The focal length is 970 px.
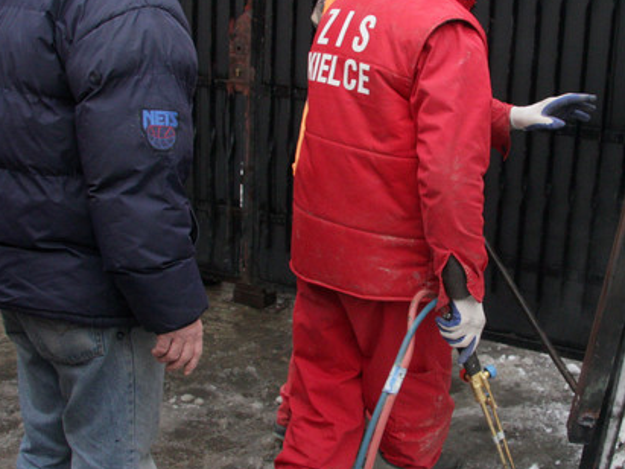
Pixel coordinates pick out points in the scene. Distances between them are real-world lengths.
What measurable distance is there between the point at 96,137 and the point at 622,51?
8.10 feet

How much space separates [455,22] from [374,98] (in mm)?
300

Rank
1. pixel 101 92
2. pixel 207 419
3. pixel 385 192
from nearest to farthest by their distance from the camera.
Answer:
pixel 101 92
pixel 385 192
pixel 207 419

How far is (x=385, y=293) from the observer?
108 inches

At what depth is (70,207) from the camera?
2.42 metres

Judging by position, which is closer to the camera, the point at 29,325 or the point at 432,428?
the point at 29,325

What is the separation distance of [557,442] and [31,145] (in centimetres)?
235

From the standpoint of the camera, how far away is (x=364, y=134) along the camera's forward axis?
270cm

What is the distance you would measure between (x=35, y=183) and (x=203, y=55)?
275cm

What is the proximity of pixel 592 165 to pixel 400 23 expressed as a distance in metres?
1.76

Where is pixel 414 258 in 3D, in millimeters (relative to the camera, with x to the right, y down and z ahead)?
(290, 67, 2746)

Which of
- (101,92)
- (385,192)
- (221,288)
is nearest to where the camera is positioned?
(101,92)

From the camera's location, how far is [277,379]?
4.34 m

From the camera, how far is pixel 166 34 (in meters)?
2.36

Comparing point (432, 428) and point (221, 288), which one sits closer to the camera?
point (432, 428)

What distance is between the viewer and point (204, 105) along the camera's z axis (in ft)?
16.7

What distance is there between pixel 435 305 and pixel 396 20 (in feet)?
2.61

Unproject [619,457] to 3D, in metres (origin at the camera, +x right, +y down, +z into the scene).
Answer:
(0.95, 0.69, 2.93)

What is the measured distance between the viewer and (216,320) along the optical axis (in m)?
5.01

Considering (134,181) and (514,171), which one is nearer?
(134,181)

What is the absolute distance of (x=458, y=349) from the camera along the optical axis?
2.79 m

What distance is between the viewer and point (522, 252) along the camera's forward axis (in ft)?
14.2

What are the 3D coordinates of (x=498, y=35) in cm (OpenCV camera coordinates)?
(81, -87, 418)
